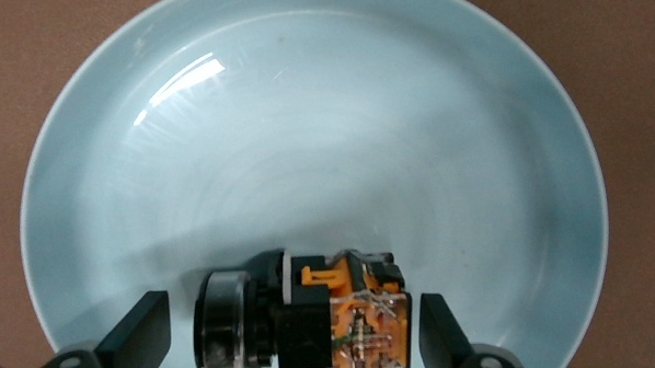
### From fingertips to the light blue plate @ (x=303, y=107), what's the distance?
(1) 22.2 centimeters
(2) 8.2 centimeters
(3) 13.5 centimeters
(4) 5.0 centimeters
2

